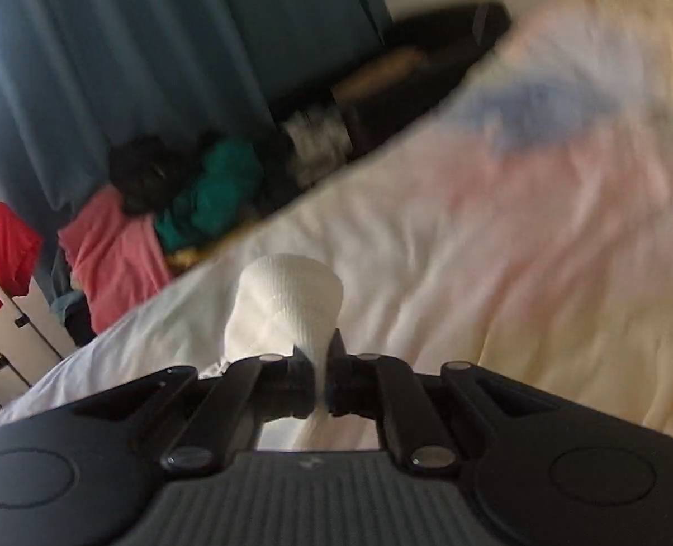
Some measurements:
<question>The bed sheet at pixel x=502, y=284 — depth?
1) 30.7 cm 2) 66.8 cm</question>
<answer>1) 30.7 cm</answer>
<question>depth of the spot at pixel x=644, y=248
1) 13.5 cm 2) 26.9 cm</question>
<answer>2) 26.9 cm</answer>
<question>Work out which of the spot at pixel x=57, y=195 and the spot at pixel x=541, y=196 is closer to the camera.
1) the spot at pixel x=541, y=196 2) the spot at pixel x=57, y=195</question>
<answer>1) the spot at pixel x=541, y=196</answer>
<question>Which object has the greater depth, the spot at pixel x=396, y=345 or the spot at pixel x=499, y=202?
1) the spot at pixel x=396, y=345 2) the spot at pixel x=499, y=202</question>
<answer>2) the spot at pixel x=499, y=202</answer>
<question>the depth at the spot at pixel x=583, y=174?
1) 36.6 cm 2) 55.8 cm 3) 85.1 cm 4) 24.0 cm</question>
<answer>1) 36.6 cm</answer>
